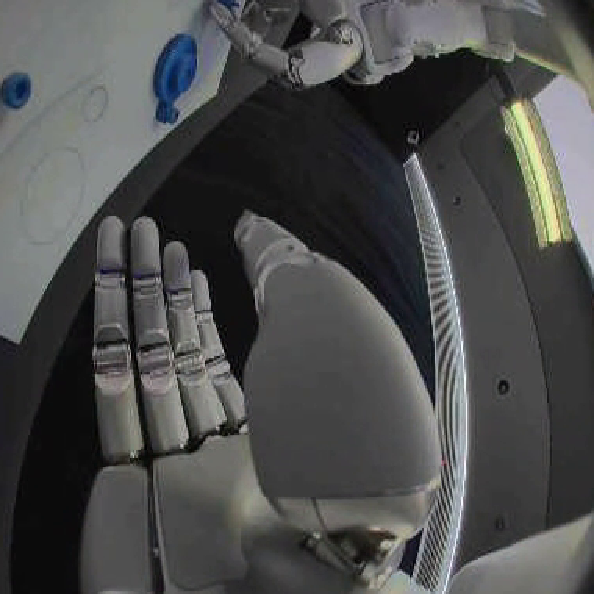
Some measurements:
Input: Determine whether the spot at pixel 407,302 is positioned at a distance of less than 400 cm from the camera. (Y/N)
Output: Y
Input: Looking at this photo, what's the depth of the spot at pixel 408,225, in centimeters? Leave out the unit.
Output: 196.0
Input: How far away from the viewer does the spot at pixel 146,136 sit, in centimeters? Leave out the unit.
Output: 16.4
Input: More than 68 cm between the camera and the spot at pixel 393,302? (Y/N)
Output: Y
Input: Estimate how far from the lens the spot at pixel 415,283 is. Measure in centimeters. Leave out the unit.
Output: 167.8
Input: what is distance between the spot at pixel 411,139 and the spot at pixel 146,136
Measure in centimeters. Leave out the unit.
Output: 310.6
